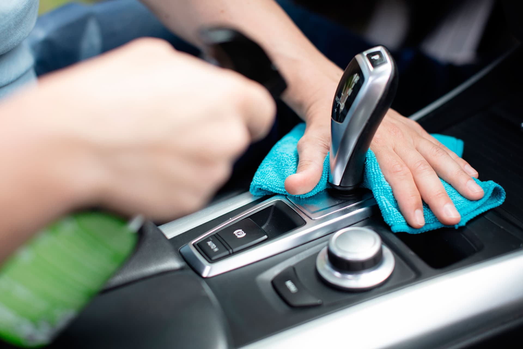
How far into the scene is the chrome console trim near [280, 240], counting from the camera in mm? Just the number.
523
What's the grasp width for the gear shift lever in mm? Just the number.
37
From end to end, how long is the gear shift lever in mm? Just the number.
109
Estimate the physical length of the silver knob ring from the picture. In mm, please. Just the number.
53
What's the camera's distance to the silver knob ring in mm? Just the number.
479
